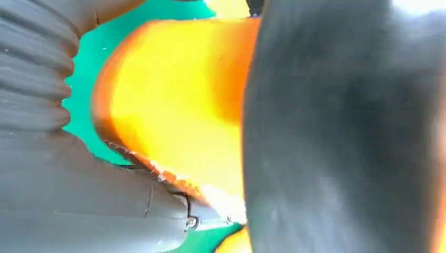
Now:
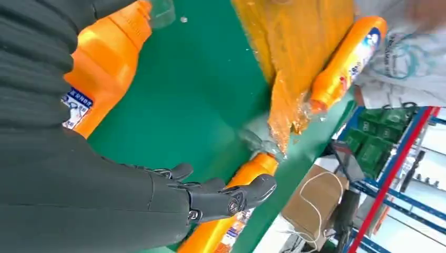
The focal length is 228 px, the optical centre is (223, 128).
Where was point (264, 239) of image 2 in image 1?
out of view
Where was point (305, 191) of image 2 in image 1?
out of view
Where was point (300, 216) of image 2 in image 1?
out of view
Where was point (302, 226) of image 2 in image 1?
out of view
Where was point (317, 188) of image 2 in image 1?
out of view
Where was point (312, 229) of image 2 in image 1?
out of view
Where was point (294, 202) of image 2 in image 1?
out of view
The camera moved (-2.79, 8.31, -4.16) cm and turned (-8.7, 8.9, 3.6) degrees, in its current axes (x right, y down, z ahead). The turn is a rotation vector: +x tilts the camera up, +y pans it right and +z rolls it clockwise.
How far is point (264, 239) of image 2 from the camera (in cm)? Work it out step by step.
Same point in image 1: out of view, so can't triangulate
Depth by eye ≈ 72.0 cm
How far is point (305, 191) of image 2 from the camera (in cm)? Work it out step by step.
Same point in image 1: out of view, so can't triangulate
Depth by eye ≈ 75.5 cm
